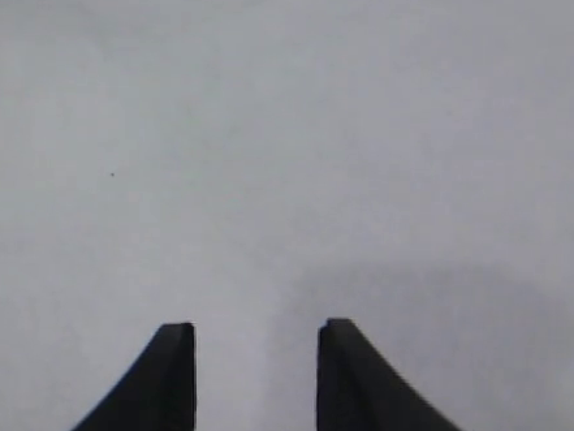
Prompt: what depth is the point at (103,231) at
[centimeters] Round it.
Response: 24 cm

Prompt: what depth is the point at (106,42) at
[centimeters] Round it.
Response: 31 cm

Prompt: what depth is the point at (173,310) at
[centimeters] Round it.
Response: 22 cm

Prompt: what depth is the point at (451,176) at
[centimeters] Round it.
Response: 25 cm

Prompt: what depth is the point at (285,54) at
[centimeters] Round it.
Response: 30 cm

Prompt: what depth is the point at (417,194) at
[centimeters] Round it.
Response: 24 cm

